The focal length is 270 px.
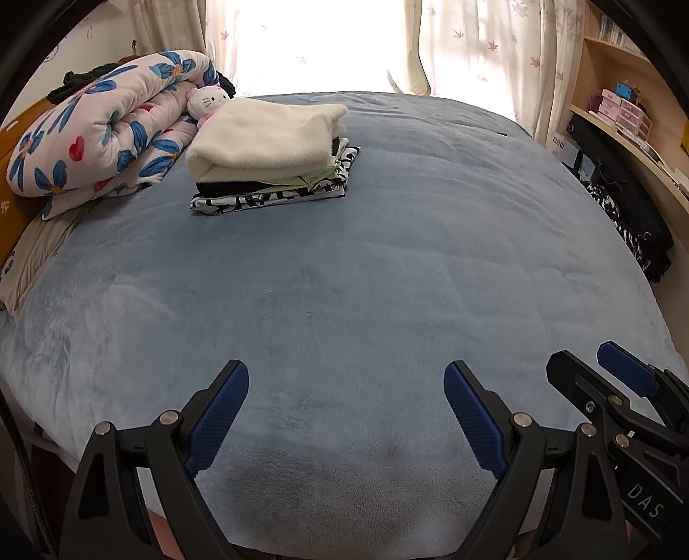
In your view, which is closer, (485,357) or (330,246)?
(485,357)

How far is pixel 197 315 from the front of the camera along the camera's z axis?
0.274 meters

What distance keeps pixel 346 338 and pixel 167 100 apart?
945 millimetres

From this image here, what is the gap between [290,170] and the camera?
0.379 metres

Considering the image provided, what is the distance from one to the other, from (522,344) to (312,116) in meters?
0.509

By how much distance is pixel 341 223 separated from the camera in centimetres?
37.7

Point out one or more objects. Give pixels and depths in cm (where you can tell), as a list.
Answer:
- white cat plush [209,101]: 64.4 cm
- blue bed [366,280]: 30.4 cm
- curved wooden shelf [637,152]
- rolled floral quilt [103,129]

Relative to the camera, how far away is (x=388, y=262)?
324mm

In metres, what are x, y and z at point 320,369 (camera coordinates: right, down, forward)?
(-0.020, 0.070, 0.234)

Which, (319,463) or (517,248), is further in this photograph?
(517,248)

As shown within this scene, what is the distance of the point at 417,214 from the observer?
15.28 inches

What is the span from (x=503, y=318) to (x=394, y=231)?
0.623ft

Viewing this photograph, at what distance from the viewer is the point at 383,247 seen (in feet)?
1.122

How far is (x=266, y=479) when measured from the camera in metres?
0.170

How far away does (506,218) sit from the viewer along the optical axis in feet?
1.267

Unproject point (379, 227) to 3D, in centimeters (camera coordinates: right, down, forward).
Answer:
(5.3, -9.4, 37.1)

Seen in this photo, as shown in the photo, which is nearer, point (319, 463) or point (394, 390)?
point (319, 463)

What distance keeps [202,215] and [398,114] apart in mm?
742
